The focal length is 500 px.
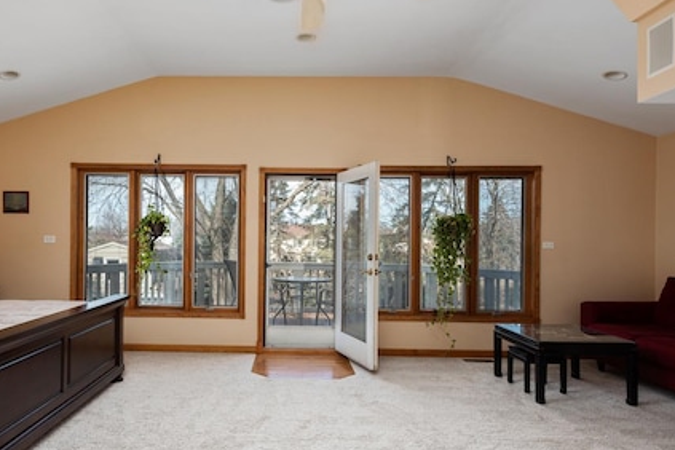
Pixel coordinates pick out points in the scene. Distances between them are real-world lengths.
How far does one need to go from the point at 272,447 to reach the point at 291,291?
352 cm

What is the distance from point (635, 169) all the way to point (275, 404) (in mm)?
4618

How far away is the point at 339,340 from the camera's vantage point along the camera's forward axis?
5.58 metres

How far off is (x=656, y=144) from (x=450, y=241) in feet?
8.16

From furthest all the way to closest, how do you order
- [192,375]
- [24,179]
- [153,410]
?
[24,179], [192,375], [153,410]

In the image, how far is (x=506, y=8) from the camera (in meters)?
4.10

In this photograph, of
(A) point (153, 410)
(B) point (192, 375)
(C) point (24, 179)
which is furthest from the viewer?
(C) point (24, 179)

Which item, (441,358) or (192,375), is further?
(441,358)

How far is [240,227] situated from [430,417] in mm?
2878

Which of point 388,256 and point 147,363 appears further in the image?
point 388,256

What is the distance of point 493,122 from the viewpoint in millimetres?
5734

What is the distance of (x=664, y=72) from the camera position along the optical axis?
304 cm

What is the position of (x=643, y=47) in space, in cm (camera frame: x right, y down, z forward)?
(177, -104, 323)

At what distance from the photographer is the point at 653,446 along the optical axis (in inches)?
130

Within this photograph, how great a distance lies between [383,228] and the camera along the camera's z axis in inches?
225

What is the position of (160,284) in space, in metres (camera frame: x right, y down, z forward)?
(-2.01, 0.68, 5.48)

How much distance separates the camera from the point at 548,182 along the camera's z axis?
18.8ft

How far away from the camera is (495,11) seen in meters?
4.17

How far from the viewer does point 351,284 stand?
17.7 ft

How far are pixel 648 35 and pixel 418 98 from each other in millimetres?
2689

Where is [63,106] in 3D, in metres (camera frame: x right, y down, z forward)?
(-3.04, -1.32, 5.29)

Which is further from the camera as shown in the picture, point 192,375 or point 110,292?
point 110,292

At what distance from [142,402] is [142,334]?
186 cm
